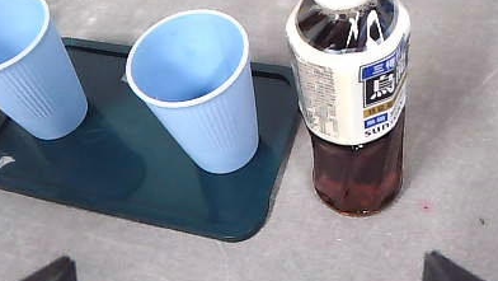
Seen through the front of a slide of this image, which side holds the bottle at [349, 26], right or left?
Right.

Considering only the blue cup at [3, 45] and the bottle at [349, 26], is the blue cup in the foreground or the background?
The background.

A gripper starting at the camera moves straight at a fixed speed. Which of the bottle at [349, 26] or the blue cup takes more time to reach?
The blue cup.

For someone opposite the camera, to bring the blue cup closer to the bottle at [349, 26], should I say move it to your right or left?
Left.

